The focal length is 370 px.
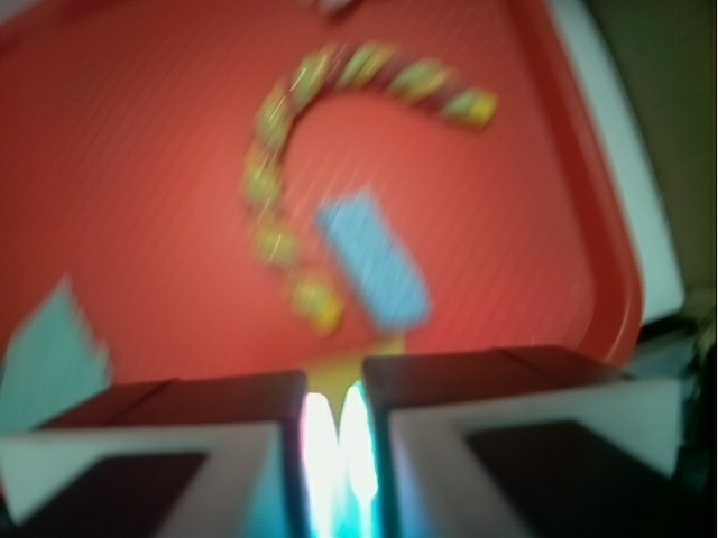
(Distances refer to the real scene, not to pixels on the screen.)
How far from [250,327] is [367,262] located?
0.219 feet

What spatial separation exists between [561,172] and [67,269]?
10.47 inches

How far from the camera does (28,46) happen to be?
195mm

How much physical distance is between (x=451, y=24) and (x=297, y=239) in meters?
0.14

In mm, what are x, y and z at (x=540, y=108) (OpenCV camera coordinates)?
(107, -89, 192)

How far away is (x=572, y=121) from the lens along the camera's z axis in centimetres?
18.4

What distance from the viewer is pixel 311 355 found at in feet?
0.60

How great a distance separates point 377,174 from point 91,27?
18.7 cm

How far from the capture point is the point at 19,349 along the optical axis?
0.18 metres

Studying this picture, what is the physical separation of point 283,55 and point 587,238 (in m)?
0.19

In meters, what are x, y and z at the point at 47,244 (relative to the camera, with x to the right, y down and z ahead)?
(-0.157, -0.016, 0.188)

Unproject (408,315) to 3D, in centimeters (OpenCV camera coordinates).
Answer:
(3.4, 2.0, 18.4)

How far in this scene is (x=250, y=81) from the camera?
0.631ft

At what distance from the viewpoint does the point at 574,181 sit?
0.618ft

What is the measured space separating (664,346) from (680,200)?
83 mm

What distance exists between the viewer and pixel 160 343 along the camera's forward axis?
18.5 cm

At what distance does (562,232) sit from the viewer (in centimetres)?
18.9

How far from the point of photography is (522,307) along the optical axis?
0.19 m
